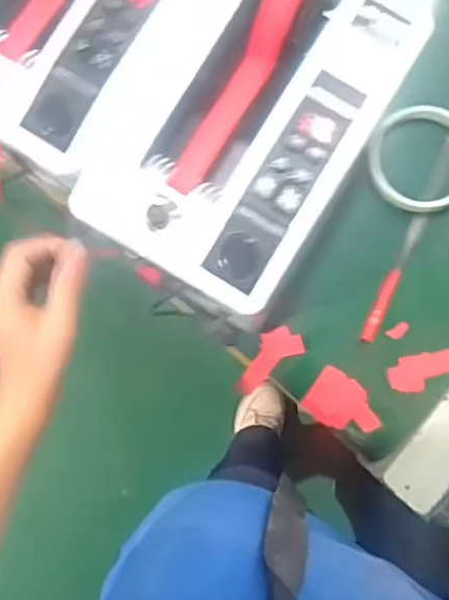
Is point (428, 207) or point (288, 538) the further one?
point (428, 207)

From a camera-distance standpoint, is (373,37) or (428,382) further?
(428,382)

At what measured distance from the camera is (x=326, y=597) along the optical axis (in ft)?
1.233

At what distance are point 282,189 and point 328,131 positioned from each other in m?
0.045

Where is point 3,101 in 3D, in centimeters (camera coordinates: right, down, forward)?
(-13.2, -11.9, 36.8)

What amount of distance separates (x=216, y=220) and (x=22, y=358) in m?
0.147

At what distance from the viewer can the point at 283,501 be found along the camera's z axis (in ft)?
1.564

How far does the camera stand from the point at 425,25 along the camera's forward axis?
366 millimetres

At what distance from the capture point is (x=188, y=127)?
374 millimetres

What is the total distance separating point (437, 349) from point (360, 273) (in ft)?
0.282

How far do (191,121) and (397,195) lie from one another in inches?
7.77

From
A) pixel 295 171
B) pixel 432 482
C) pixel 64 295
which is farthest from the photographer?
pixel 432 482

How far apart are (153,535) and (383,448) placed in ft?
0.636

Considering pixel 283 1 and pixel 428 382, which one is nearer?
pixel 283 1

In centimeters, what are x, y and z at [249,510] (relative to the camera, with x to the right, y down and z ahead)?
(1.9, 16.4, 47.4)

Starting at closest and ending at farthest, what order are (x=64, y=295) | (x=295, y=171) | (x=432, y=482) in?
(x=295, y=171), (x=64, y=295), (x=432, y=482)

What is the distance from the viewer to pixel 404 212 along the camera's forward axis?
493 mm

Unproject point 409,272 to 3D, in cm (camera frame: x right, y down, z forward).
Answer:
(15.0, -2.2, 49.5)

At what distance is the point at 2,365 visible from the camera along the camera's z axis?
0.383 m

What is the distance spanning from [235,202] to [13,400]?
0.595 ft

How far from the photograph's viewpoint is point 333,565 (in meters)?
0.403

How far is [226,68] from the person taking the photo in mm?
369

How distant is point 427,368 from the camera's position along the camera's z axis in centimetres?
48.5
